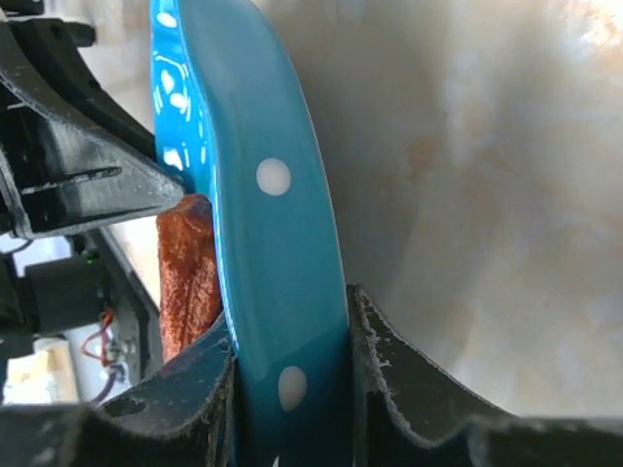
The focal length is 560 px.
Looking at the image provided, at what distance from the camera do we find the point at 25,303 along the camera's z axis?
17.86 inches

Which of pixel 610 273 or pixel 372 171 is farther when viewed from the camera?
pixel 372 171

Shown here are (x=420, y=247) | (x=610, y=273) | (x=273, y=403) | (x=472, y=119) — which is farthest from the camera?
(x=420, y=247)

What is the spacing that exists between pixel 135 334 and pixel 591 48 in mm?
404

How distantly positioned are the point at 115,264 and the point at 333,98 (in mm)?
354

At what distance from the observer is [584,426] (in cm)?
3.4

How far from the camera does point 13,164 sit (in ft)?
0.850

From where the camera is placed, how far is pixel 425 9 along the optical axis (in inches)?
5.74

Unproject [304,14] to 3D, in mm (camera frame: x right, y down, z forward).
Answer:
(-2, -75, 192)

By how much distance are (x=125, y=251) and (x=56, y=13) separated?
240 millimetres

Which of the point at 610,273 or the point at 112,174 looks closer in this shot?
the point at 610,273

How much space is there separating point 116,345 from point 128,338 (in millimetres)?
54

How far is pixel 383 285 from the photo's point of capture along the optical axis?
0.603 ft

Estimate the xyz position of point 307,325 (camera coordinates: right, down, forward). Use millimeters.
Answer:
(-1, 17, 102)

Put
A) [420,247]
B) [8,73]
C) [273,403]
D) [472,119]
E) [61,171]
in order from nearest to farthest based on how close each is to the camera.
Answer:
[273,403] → [472,119] → [420,247] → [8,73] → [61,171]

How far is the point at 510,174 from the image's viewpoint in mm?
134

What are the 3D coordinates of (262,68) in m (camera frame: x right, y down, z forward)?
(-0.010, -0.034, 0.114)

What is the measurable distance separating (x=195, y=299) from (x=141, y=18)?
232 mm

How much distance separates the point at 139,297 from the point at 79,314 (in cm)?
6.6

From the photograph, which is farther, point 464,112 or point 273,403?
point 464,112

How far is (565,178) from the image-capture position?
0.122 metres

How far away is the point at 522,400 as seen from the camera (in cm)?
14.3

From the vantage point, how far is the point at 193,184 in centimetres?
24.1
